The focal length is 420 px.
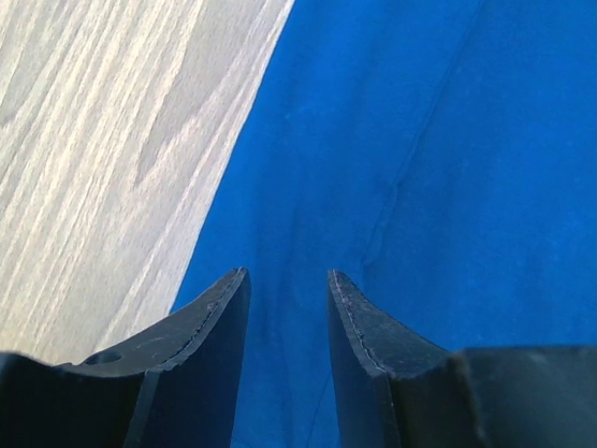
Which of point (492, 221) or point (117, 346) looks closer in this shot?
point (117, 346)

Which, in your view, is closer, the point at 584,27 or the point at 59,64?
the point at 584,27

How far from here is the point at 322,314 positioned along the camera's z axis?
0.23 metres

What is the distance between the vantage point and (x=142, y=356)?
74mm

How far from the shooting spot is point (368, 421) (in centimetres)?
6.3

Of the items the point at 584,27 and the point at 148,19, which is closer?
the point at 584,27

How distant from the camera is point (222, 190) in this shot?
0.23 metres

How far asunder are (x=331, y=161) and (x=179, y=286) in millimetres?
109

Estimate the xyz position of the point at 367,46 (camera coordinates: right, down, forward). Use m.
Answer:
(0.037, -0.094, 0.224)

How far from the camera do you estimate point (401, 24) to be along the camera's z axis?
222 mm

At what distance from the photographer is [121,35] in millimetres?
244

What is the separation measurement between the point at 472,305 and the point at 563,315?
0.149 feet

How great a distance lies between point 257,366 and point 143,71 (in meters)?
0.18

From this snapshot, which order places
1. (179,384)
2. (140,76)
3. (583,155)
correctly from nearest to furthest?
(179,384)
(583,155)
(140,76)

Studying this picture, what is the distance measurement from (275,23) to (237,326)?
175mm

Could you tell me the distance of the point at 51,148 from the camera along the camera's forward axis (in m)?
0.25

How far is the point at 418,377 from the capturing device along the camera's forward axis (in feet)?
0.14

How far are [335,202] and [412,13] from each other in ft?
0.35

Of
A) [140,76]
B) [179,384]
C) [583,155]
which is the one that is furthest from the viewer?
[140,76]

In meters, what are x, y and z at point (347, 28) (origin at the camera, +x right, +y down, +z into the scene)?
(0.026, -0.105, 0.226)

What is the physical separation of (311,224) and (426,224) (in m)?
0.06

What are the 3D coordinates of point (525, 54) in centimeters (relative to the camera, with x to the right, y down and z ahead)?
(11.7, -8.8, 21.5)

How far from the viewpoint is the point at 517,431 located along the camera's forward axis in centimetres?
3.0
